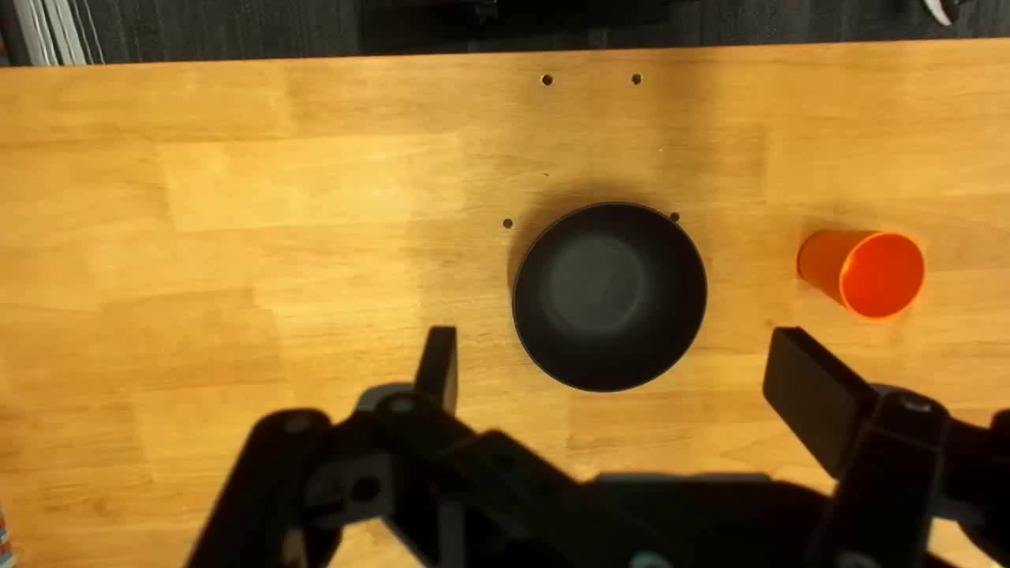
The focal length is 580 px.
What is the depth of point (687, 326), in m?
0.526
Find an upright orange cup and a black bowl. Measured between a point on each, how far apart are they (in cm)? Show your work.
Upright orange cup: pixel (880, 274), depth ~ 55.4 cm
Black bowl: pixel (604, 297), depth ~ 56.4 cm
Offset across the image ~ 26.3 cm
Depth offset = 56.4 - 55.4 = 1.0 cm
Straight-line distance = sqrt(offset across the image**2 + depth offset**2) = sqrt(26.3**2 + 1.0**2) = 26.3 cm
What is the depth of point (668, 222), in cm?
48.6
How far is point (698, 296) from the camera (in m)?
0.516
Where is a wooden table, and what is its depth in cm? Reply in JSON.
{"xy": [236, 299], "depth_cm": 55.2}
